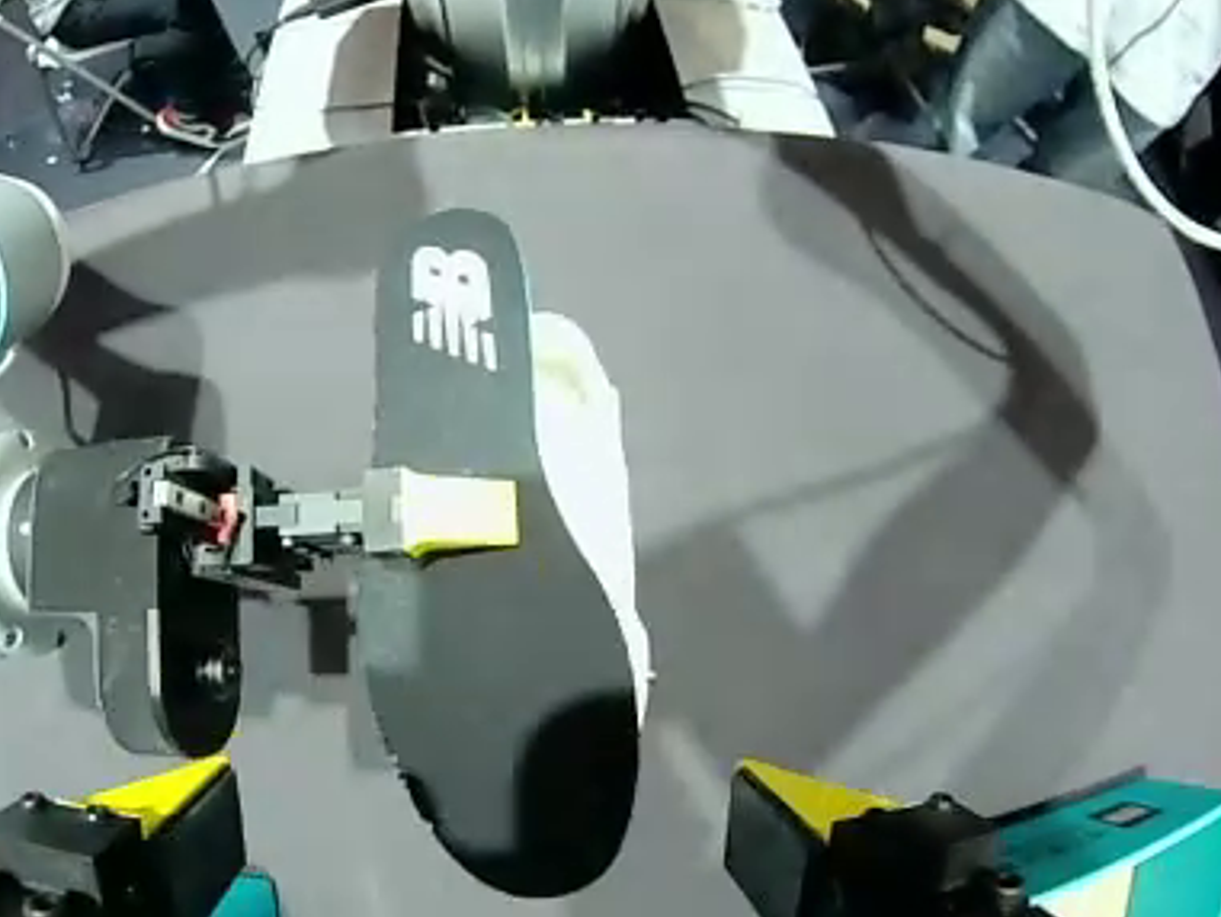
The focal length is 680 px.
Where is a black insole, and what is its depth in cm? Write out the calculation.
Location: (491, 652)
Endpoints: (361, 591), (568, 535)
Apparent span = sqrt((568 - 361)^2 + (591 - 535)^2) = 214 px
Physical span: about 7.3 cm
Depth = focal length * physical span / apparent span = 680 * 7.3 / 214 = 23.2 cm
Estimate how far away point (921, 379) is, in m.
0.468
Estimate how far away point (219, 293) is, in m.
0.510
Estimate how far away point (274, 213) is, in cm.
52.1
